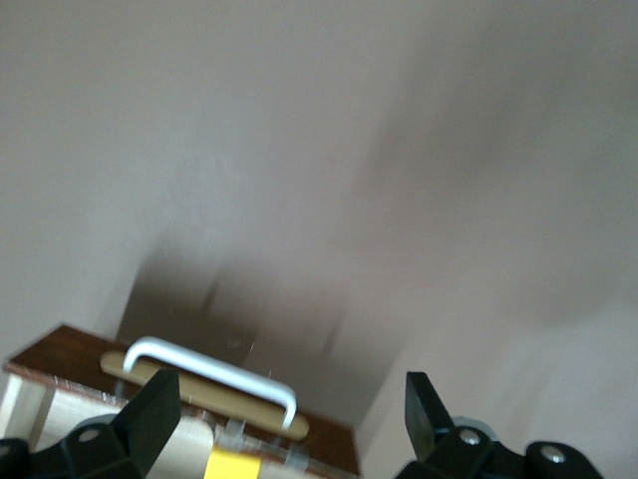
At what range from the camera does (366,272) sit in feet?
1.628

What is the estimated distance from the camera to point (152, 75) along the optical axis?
1.418ft

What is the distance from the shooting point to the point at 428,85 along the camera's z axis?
44.2 cm

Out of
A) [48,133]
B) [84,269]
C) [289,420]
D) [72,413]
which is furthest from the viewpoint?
[84,269]

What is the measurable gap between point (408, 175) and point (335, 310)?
0.197 meters

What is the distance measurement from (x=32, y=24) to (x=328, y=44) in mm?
323

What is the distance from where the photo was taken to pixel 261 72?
0.435 meters

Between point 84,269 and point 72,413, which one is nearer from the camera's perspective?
point 72,413

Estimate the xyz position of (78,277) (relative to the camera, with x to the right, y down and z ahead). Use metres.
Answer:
(-0.311, 0.047, 0.489)

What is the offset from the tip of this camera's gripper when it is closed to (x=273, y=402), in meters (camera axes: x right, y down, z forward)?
(-0.039, 0.107, 0.232)

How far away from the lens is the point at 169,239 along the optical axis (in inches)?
18.90

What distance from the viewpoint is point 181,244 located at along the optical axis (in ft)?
1.581

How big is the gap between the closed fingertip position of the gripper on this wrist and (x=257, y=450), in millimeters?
223

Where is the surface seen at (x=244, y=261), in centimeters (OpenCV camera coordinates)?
(-9.7, 2.6, 48.9)

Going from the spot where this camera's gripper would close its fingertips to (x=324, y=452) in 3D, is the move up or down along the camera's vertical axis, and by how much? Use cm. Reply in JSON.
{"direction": "down", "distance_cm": 14.3}

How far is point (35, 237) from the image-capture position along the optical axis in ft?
1.556

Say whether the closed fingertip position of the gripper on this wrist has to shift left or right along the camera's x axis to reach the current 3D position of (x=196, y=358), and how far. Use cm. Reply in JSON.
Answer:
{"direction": "left", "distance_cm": 10.6}

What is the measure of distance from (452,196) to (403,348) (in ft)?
0.702

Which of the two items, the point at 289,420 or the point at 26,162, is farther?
the point at 26,162

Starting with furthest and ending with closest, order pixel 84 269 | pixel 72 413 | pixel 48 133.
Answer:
1. pixel 84 269
2. pixel 48 133
3. pixel 72 413

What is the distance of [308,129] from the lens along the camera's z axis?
45.1 cm

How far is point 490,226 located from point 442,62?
20.5cm

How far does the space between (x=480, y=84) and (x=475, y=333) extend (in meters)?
0.318

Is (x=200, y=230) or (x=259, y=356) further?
(x=259, y=356)

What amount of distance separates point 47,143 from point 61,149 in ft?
0.054

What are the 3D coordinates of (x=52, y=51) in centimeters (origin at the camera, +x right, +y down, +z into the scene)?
(-29.9, -21.0, 42.4)

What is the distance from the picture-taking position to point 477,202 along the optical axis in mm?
477
